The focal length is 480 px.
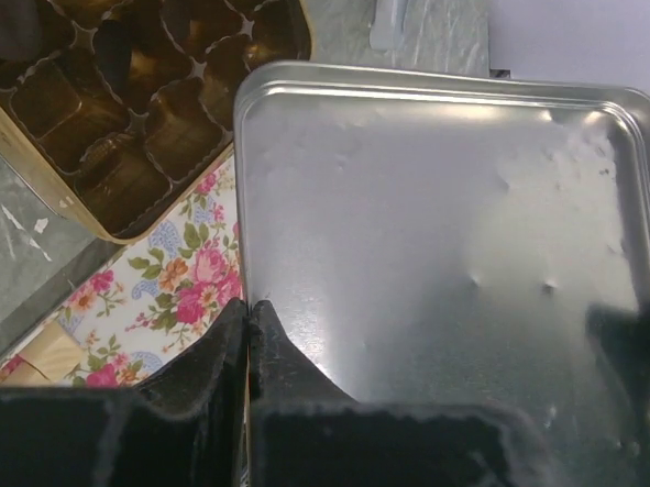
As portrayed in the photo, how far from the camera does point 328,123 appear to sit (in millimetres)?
146

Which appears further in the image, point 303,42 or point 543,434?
point 303,42

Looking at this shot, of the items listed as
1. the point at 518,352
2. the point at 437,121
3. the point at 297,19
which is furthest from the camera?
the point at 297,19

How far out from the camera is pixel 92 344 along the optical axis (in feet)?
0.93

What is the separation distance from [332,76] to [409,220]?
0.175ft

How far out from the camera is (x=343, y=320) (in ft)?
0.53

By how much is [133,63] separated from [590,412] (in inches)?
10.33

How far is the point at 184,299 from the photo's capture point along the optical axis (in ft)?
1.10

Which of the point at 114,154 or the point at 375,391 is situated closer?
the point at 375,391

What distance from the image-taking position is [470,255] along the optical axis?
6.79 inches

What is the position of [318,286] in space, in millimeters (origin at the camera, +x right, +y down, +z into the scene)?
(-3, 14, 156)

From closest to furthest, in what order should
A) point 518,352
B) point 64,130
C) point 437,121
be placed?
point 437,121, point 518,352, point 64,130

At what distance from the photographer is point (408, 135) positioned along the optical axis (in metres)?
0.16

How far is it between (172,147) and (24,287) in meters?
0.11

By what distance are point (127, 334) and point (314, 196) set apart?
0.21m

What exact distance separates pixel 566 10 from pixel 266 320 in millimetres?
693

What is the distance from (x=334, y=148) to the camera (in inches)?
5.86

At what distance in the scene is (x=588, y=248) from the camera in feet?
0.62

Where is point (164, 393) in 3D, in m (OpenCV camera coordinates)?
(-0.025, 0.024, 0.072)

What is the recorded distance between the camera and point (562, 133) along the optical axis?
173 millimetres

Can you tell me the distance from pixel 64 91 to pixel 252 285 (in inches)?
6.28

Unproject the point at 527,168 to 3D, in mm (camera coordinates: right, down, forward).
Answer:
(70, -26, 175)

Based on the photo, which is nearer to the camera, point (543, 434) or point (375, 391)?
point (375, 391)
